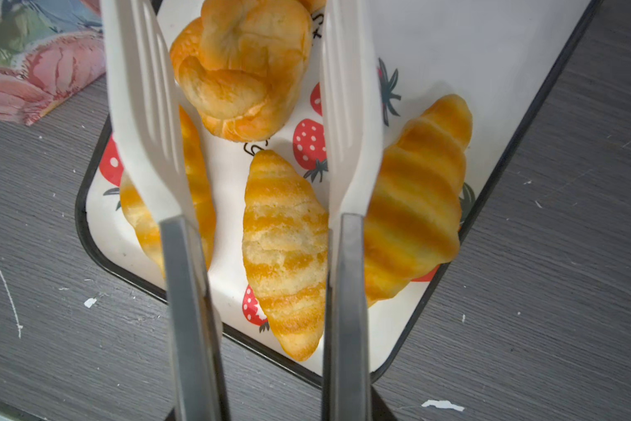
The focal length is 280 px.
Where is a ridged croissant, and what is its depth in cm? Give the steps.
Pixel: (285, 253)
Edges: (283, 347), (286, 161)
Size in the image = √((286 - 283)² + (347 - 161)²) = 186 px
Physical size ≈ 12.3 cm
Depth = focal length · physical size / size in the image = 280 · 12.3 / 186 = 18.5 cm
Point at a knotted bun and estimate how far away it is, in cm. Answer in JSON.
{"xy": [245, 67], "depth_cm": 16.8}
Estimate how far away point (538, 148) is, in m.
0.20
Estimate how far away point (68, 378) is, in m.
0.25
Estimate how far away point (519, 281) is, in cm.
21.7
